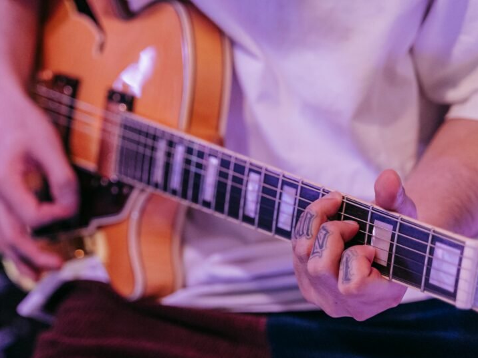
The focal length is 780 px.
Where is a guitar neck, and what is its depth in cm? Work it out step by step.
Location: (283, 204)
Edge pixels: (119, 141), (474, 278)
Size in the image = √((474 − 119)² + (278 − 141)²) = 381 px
Real size ≈ 29.0 cm
Distance from the camera = focal length × real size ÷ size in the image = 780 × 29.0 ÷ 381 = 59.4 cm
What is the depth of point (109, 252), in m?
0.77
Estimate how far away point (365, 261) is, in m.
0.50
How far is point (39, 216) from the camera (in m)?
0.75
